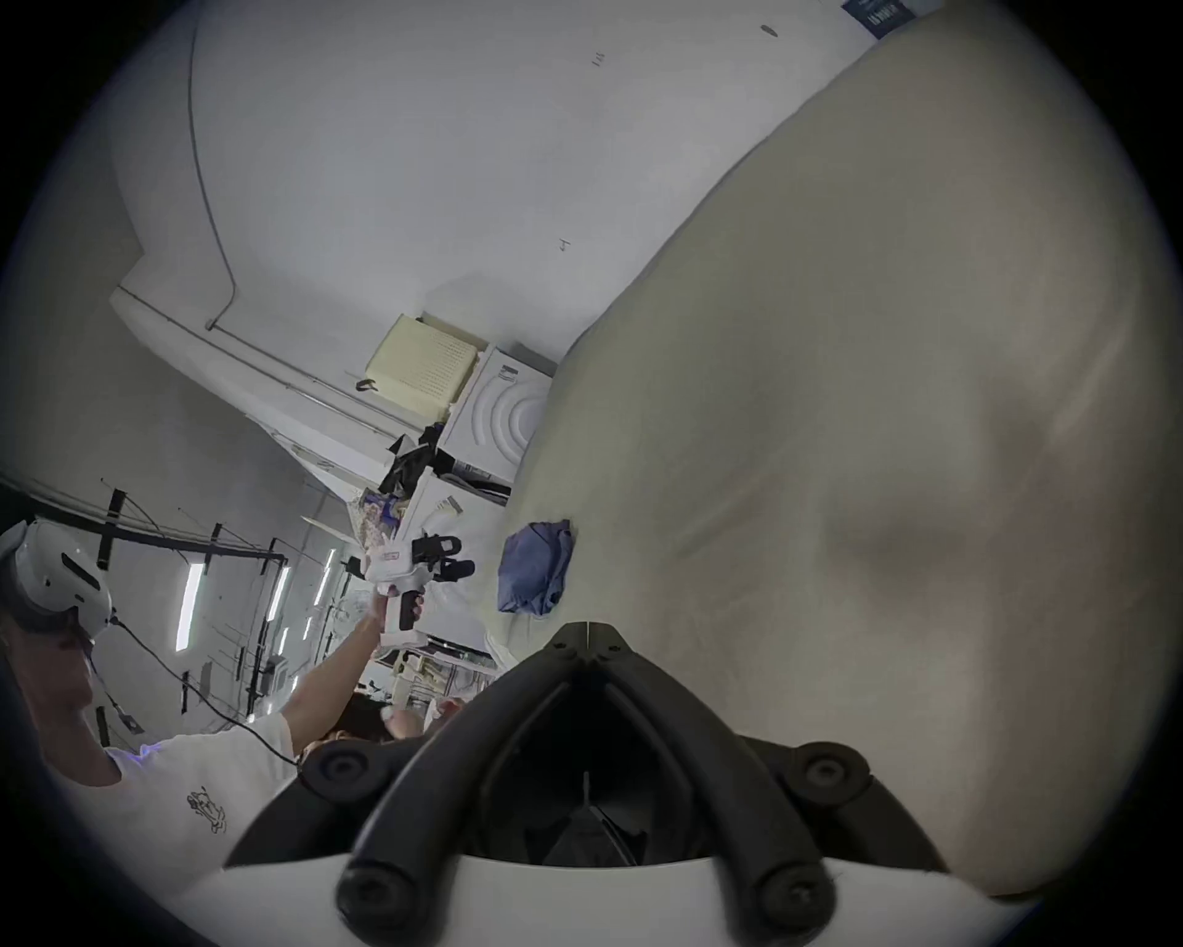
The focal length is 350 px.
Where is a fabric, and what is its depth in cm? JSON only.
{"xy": [532, 573], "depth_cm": 52.7}
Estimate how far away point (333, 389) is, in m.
1.84
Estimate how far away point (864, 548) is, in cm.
15.5
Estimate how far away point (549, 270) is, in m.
1.17
